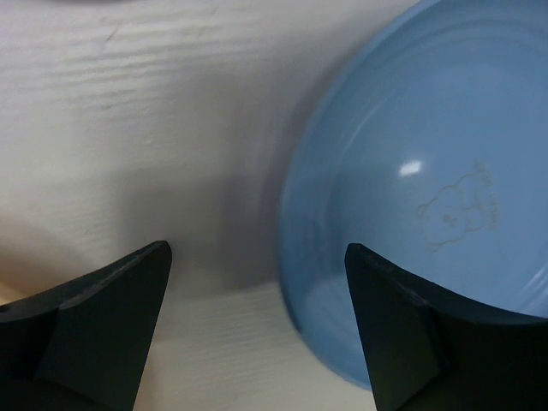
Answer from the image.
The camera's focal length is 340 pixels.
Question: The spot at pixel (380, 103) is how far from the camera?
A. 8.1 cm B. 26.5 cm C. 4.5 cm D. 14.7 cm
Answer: D

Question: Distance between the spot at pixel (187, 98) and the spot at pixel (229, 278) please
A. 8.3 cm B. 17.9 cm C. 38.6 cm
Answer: A

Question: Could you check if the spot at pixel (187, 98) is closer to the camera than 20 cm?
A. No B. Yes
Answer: B

